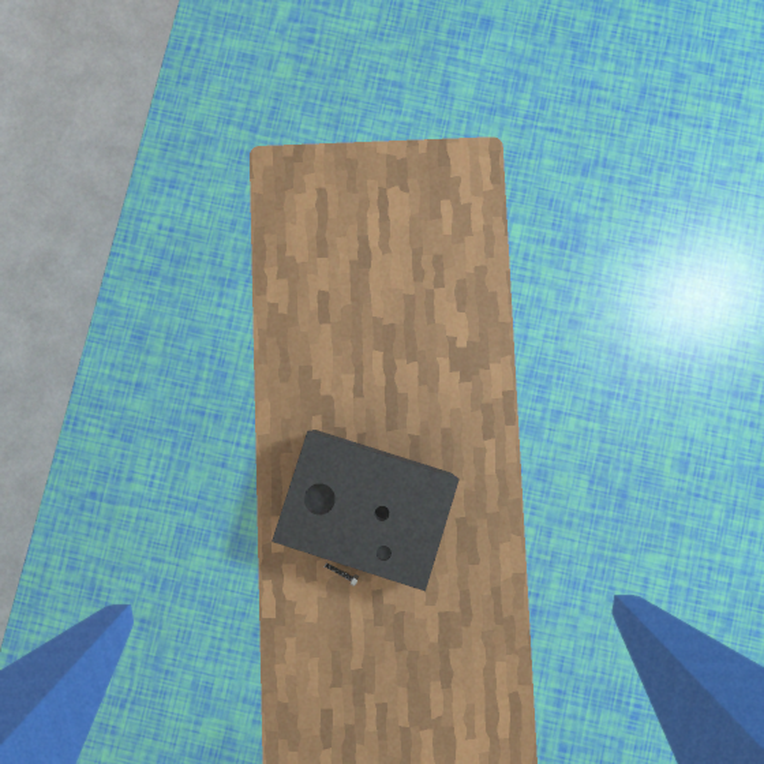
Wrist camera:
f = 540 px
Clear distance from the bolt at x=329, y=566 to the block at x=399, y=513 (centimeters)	1.3
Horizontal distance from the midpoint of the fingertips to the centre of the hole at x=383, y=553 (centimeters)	6.1
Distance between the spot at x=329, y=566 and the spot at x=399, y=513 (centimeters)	8.3
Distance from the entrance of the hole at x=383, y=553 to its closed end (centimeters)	0.4
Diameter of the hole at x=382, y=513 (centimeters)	1.1
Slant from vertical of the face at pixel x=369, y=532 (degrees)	90
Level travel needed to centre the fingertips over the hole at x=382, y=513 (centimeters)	3.3
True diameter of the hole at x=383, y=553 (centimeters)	1.1
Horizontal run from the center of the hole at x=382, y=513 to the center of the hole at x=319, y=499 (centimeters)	4.6
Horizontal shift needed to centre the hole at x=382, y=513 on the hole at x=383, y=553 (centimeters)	2.8
